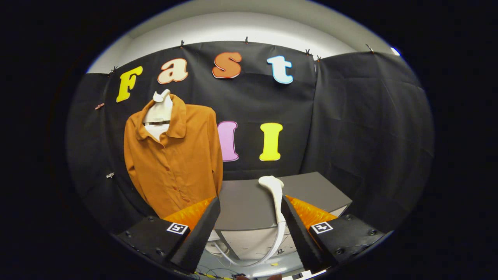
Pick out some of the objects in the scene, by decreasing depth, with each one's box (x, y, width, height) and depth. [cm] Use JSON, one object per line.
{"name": "yellow letter", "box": [260, 123, 23, 38], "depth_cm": 89.2}
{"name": "purple letter", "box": [217, 121, 22, 41], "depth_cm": 83.0}
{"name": "blue letter", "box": [267, 56, 26, 28], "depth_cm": 75.2}
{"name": "brown letter", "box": [212, 52, 30, 27], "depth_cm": 69.7}
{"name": "yellow letter", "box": [158, 58, 30, 26], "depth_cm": 61.1}
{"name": "white garment steamer", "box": [214, 176, 72, 91], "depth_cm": 46.9}
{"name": "brown shirt", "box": [124, 94, 99, 125], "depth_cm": 40.1}
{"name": "white clothes hanger", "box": [143, 89, 30, 36], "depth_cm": 36.4}

